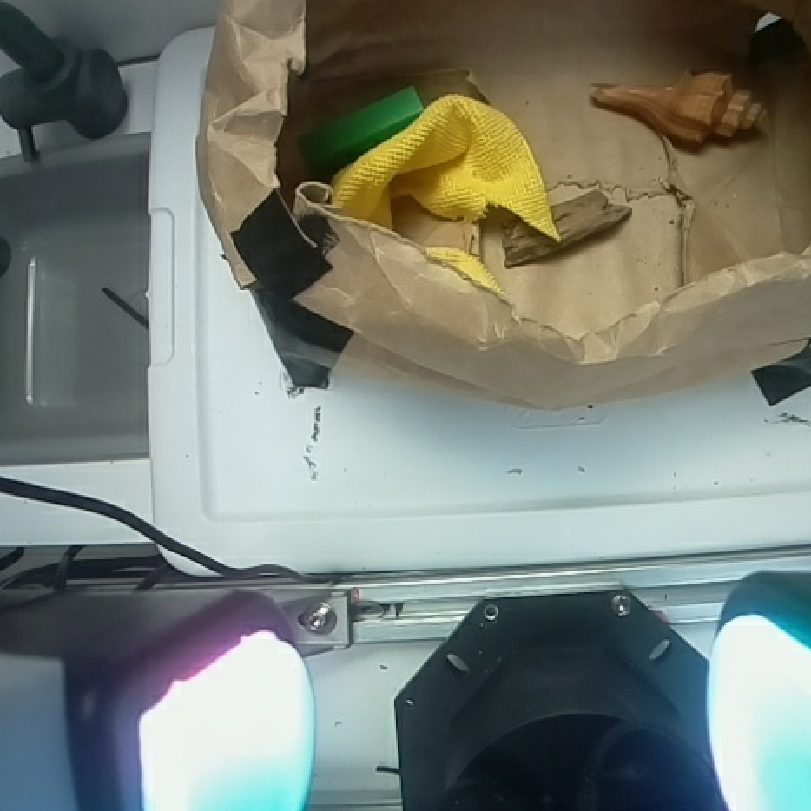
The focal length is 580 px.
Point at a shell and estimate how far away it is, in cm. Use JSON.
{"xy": [690, 110], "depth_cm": 27.2}
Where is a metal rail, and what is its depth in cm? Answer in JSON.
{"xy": [653, 584], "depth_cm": 27.7}
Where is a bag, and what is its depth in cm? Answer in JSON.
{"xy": [619, 339], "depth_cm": 15.6}
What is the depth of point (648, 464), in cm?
28.2
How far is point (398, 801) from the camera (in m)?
0.277
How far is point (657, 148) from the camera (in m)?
0.294
